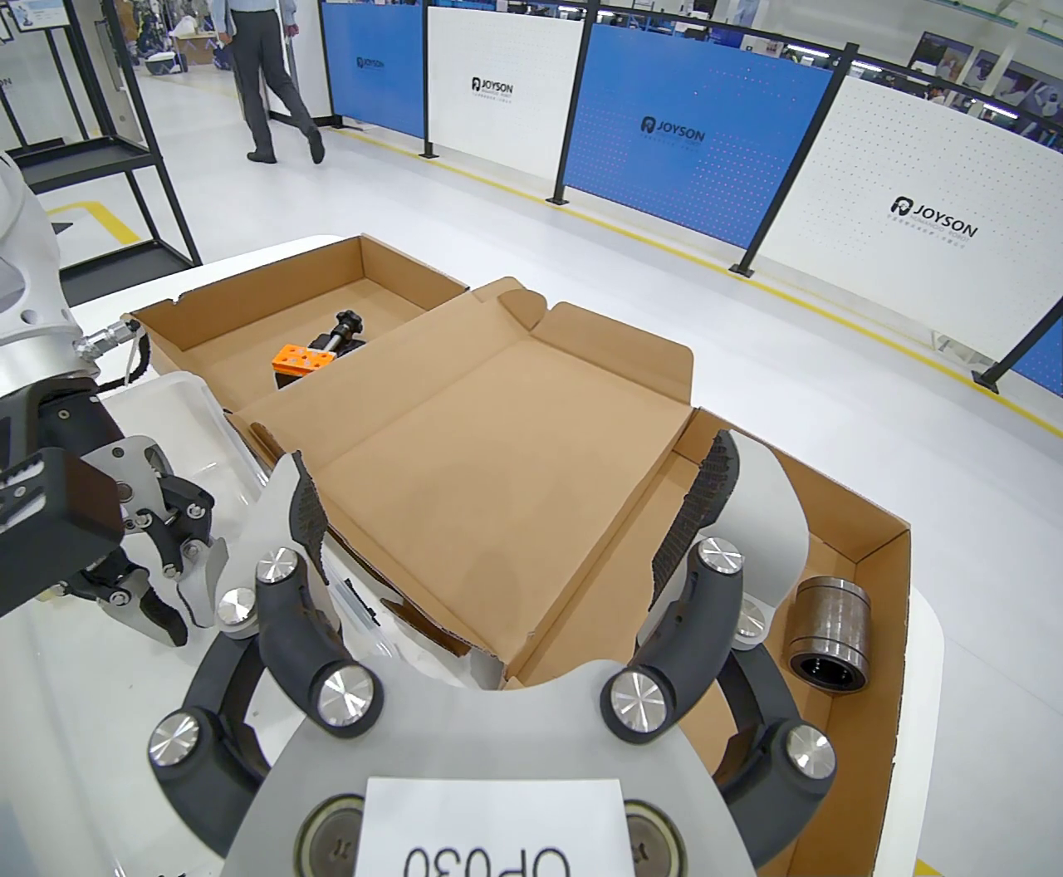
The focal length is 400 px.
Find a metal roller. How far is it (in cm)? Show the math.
Position in the image: (826, 634)
Edges: (826, 692), (828, 576)
Span in the image = √((828 - 826)² + (692 - 576)²) = 116 px
Actual span ≈ 8.3 cm
Depth = focal length · actual span / span in the image = 400 · 8.3 / 116 = 28.6 cm
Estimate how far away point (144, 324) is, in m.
0.43
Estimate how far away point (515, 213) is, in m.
2.64
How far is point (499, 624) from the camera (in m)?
0.25
